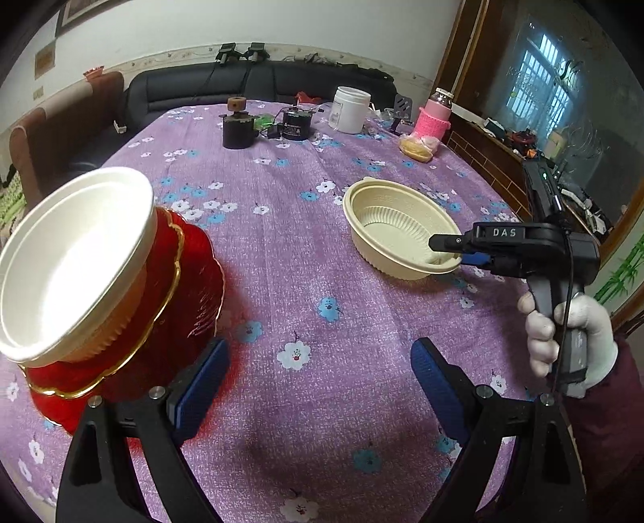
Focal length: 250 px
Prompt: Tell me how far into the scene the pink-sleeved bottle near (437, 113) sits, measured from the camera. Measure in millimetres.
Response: roughly 467 millimetres

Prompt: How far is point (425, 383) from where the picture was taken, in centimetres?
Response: roughly 9.2 centimetres

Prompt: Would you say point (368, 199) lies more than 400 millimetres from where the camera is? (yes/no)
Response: no

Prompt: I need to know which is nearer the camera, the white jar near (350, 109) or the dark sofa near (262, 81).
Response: the white jar

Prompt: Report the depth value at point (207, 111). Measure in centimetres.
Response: roughly 51.6 centimetres

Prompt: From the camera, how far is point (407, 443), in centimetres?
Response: roughly 14.4 centimetres

